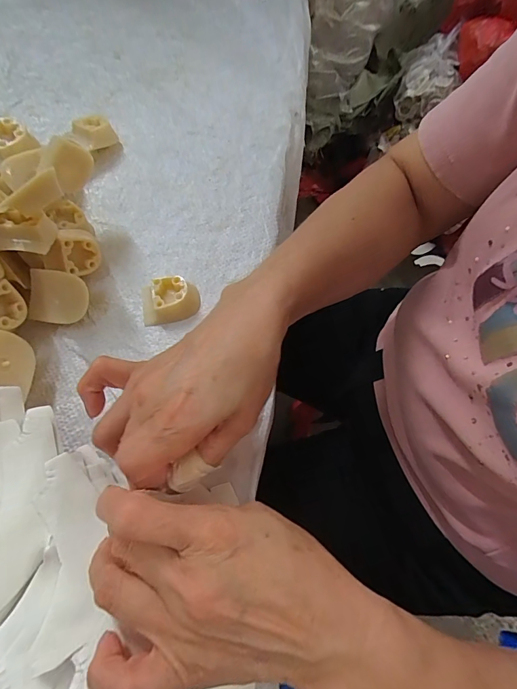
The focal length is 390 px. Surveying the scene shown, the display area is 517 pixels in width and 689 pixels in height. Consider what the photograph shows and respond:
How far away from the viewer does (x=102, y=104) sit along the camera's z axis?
0.43m

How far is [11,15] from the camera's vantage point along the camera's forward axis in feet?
1.63

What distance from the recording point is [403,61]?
115.9cm

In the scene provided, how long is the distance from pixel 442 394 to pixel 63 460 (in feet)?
0.83

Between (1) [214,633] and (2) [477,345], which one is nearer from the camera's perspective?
(1) [214,633]

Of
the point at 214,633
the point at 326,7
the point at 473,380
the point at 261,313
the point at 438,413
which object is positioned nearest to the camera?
the point at 214,633

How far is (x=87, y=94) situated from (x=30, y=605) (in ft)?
1.59

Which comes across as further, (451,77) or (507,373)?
(451,77)

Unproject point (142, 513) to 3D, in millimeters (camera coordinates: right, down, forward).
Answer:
(-50, 73, 168)

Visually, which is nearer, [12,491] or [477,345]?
[12,491]

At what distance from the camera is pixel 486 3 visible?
1023 mm

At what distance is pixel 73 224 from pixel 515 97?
0.33 metres

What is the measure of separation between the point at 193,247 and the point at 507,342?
0.26 meters

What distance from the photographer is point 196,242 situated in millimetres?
353

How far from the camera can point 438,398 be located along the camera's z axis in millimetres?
273

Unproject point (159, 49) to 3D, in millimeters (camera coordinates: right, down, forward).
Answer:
(-125, -375, 491)

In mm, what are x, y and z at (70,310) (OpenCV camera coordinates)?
(-145, -26, 298)

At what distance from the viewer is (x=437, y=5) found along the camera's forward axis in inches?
47.45

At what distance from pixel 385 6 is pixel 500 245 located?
4.187 feet

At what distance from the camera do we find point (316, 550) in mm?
185

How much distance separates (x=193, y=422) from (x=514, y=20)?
137.1cm

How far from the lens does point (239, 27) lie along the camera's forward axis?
1.659ft

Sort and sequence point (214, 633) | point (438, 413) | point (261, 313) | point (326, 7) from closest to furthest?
point (214, 633), point (261, 313), point (438, 413), point (326, 7)
